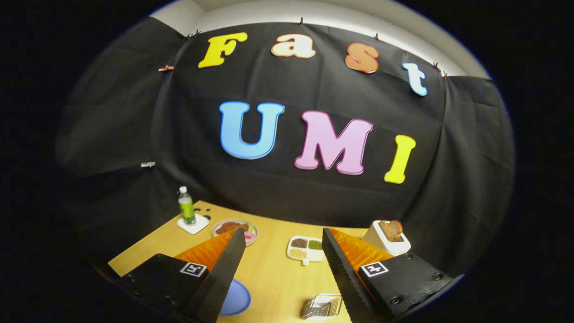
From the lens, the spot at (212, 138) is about 77.2 centimetres away.
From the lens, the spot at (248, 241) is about 56.3 centimetres away.
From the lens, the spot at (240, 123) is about 74.1 centimetres away.
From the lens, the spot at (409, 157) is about 70.6 centimetres away.
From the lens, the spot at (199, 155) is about 80.4 centimetres away.
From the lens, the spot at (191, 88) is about 71.6 centimetres away.
